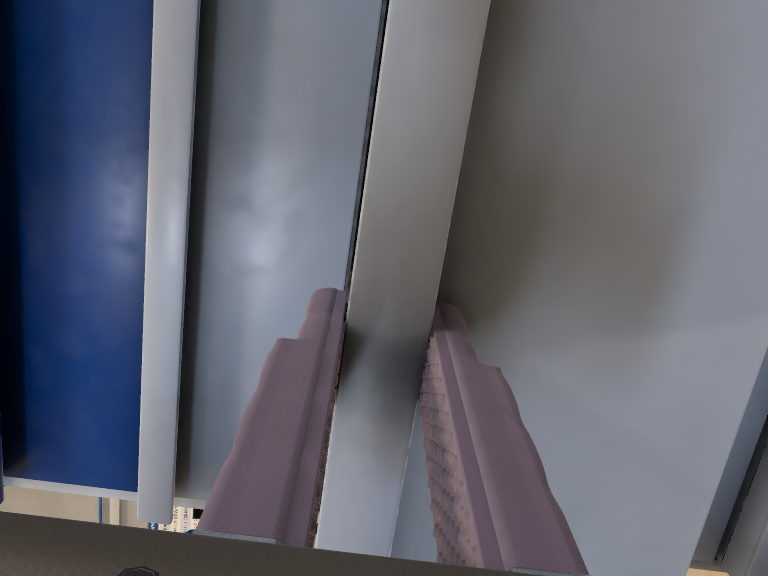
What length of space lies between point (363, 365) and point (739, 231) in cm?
12.5

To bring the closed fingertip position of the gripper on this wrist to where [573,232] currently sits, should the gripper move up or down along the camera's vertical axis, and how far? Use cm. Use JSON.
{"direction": "up", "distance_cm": 3.1}

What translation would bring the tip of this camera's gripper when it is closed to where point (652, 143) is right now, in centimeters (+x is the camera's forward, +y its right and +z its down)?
(-1.5, 8.1, -5.7)

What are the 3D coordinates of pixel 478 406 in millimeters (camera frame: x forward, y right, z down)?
(139, 20, 26)

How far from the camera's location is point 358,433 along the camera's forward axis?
7.44 inches

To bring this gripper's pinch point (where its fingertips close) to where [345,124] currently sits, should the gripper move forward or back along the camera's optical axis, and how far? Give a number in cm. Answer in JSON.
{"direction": "forward", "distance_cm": 18.1}

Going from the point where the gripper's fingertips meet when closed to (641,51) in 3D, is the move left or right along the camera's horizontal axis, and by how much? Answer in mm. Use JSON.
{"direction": "right", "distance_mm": 74}

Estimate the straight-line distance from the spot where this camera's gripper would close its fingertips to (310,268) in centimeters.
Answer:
21.6

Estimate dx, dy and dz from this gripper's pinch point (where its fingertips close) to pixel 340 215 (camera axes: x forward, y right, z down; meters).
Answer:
(0.199, -0.027, -0.059)

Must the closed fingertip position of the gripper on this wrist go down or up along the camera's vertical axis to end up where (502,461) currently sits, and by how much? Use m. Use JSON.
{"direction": "down", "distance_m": 0.018}

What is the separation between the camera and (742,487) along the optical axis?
47.6 centimetres

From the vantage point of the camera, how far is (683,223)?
200 mm

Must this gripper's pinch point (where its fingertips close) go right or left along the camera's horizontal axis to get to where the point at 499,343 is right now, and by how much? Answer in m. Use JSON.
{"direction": "right", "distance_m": 0.039}

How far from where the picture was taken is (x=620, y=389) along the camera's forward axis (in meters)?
0.218

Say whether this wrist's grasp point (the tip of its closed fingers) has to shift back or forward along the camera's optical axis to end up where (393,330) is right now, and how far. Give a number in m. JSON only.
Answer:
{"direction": "back", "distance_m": 0.029}

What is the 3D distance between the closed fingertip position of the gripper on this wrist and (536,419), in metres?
0.063

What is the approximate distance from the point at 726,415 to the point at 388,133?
0.154m

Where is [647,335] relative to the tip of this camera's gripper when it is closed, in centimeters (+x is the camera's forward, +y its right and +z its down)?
(0.4, 8.7, 0.2)

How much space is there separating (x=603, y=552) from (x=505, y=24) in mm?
187

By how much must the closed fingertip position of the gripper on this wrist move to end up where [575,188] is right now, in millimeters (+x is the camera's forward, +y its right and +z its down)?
(-11, 59, -44)
